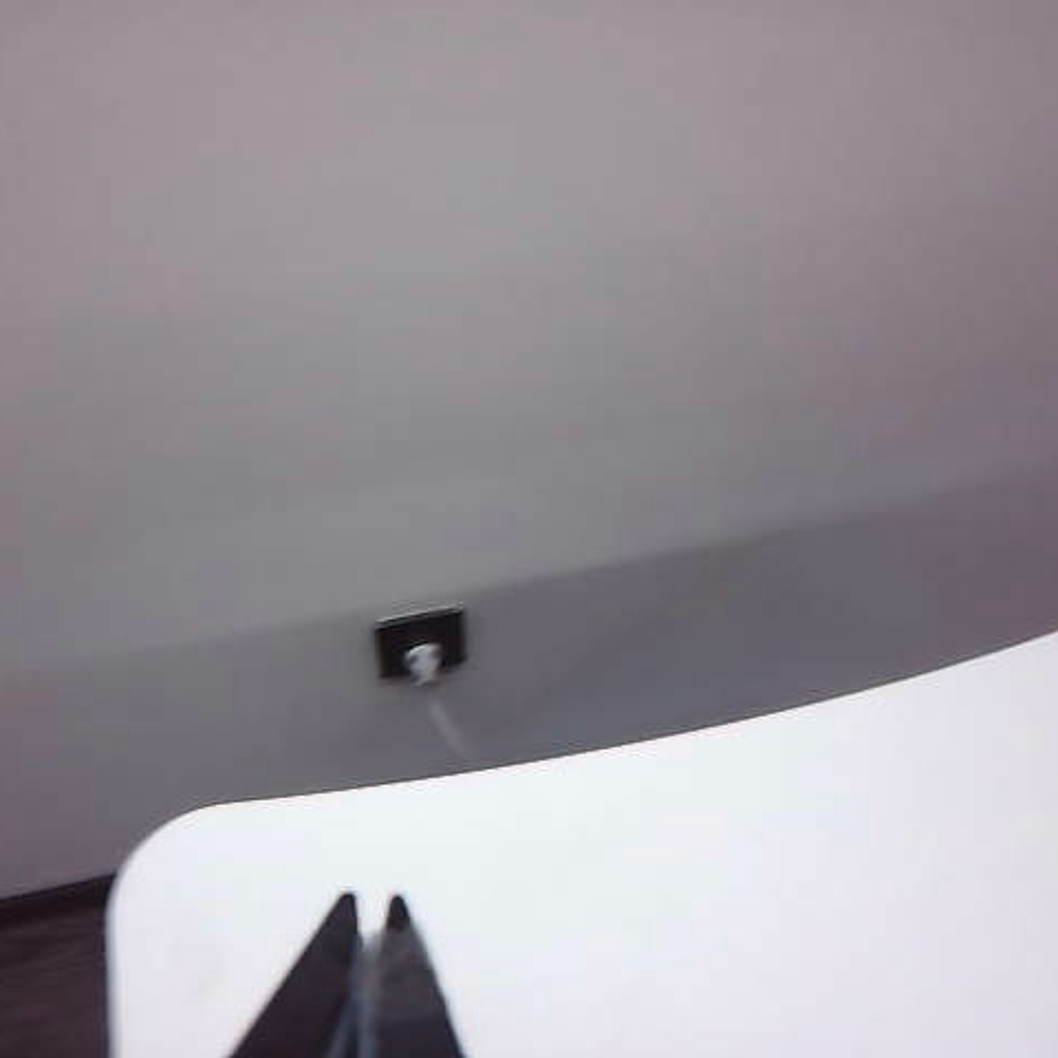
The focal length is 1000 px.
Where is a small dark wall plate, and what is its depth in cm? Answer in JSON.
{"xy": [428, 627], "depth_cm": 92.7}
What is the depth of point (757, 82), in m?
0.64
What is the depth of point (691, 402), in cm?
81.5
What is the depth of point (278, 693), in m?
0.94
